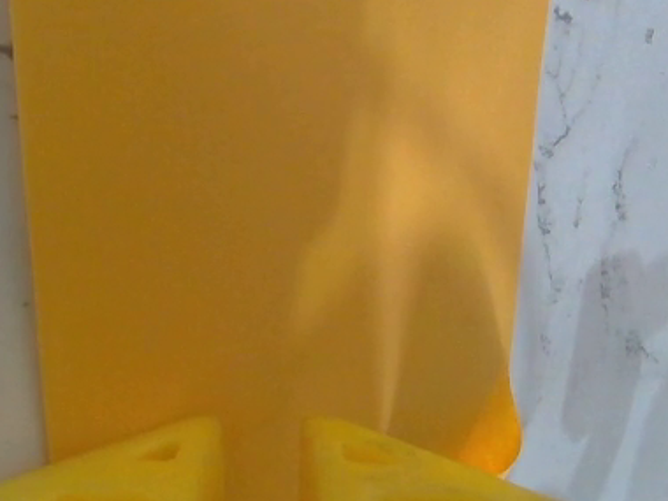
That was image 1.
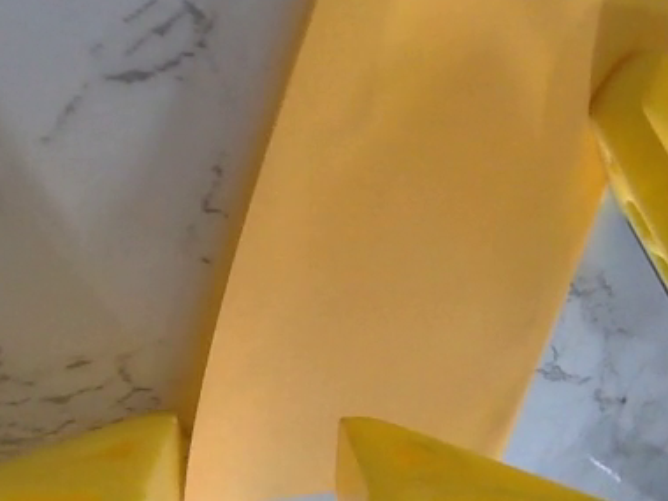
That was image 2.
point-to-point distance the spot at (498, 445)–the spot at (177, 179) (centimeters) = 12.4
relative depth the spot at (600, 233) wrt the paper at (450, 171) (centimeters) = 5.1
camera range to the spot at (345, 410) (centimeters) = 11.9
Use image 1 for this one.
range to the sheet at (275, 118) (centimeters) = 8.6
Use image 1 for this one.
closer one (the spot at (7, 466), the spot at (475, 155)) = spot at (7, 466)
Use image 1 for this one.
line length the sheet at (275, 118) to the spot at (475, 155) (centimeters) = 4.6
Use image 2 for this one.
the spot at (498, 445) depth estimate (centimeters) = 17.2
